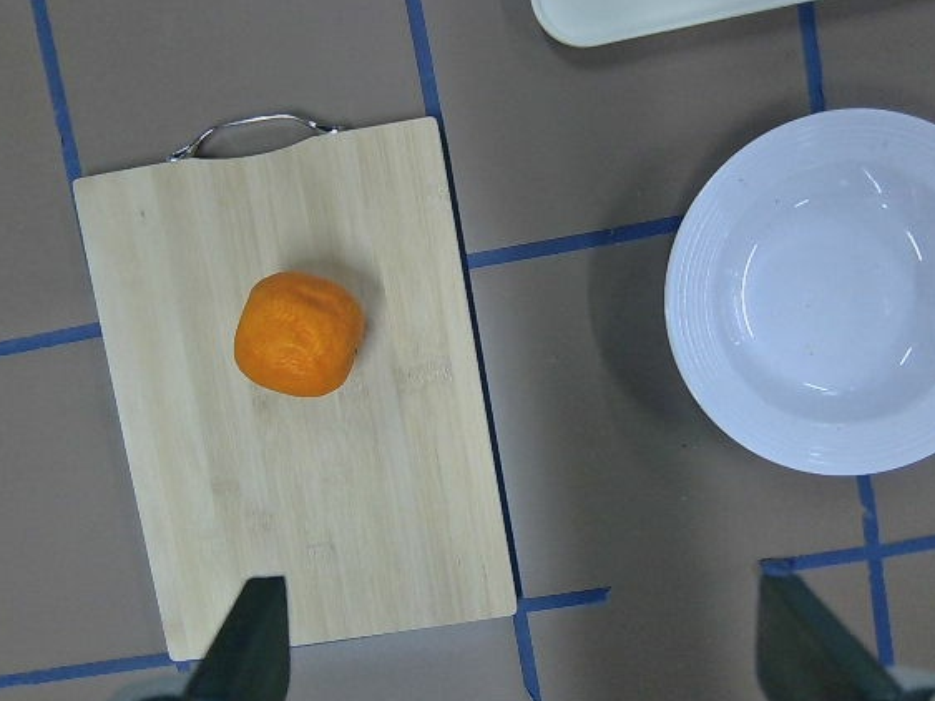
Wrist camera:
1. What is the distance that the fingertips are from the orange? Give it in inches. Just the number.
12.0
